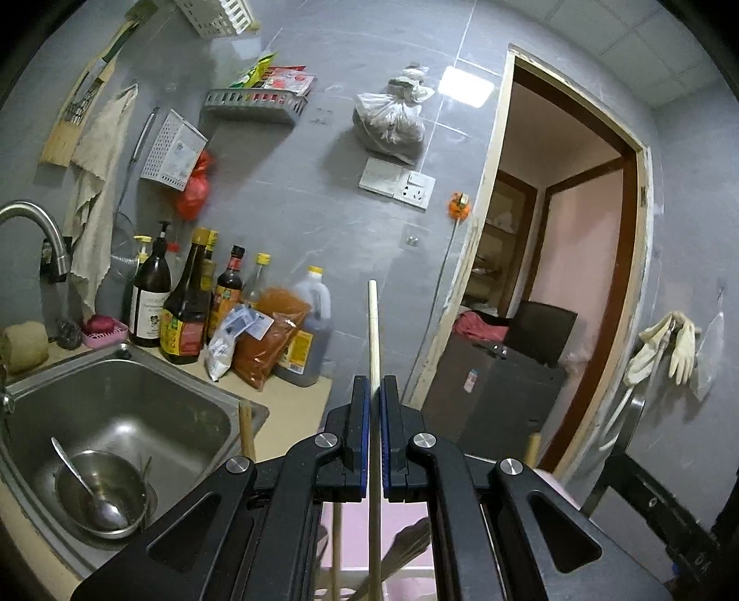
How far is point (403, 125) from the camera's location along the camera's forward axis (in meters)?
0.530

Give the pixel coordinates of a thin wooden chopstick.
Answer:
[374, 333]

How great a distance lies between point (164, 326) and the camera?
17.65 inches

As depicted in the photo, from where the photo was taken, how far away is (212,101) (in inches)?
19.06

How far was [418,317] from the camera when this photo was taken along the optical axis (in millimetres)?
682

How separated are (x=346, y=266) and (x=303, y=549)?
2.082 ft

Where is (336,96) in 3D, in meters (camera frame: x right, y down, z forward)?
(-0.092, -0.575, 0.595)

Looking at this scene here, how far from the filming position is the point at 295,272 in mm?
655

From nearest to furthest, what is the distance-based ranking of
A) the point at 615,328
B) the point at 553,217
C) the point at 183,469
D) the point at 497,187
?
the point at 183,469, the point at 615,328, the point at 553,217, the point at 497,187

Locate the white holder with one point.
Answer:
[407,577]

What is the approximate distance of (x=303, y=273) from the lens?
656 mm

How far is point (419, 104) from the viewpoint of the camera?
1.783ft

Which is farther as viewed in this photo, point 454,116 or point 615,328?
point 615,328

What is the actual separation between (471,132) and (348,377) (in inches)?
28.59

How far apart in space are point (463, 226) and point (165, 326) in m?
0.708

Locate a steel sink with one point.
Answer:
[115, 402]

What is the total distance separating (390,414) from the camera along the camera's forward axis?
9.5 cm

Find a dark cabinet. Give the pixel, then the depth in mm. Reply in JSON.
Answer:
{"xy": [503, 393], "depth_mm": 1099}

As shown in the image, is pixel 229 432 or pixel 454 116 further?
pixel 454 116

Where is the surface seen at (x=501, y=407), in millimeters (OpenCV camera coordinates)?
(574, 422, 1110)

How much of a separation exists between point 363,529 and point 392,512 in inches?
2.12
